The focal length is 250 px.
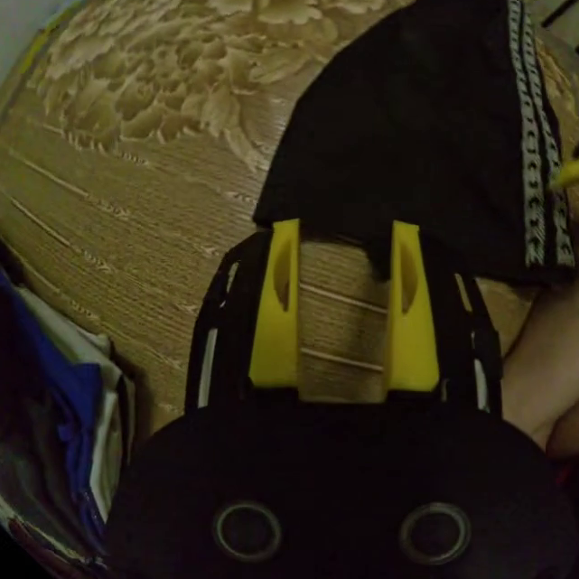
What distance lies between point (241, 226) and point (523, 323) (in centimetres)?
51.5

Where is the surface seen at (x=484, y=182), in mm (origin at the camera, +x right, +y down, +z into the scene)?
(309, -163, 302)

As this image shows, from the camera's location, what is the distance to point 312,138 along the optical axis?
313 millimetres

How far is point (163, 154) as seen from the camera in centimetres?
32.6

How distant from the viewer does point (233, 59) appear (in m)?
0.31

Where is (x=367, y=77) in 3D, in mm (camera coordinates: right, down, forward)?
(108, -331, 296)

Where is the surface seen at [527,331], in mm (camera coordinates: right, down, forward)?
(422, 100, 334)

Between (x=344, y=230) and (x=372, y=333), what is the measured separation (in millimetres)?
143

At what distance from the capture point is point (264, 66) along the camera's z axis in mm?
310

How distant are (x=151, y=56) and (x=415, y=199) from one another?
0.53 m

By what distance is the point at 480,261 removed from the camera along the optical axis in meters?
0.32

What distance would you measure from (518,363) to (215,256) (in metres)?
0.52

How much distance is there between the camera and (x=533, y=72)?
0.25 metres

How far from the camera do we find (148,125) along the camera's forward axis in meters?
0.32

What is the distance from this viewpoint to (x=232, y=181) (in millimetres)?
328

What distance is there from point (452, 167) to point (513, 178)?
0.454ft

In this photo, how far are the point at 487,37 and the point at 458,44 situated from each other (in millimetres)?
117

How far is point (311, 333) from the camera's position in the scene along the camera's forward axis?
0.33 metres
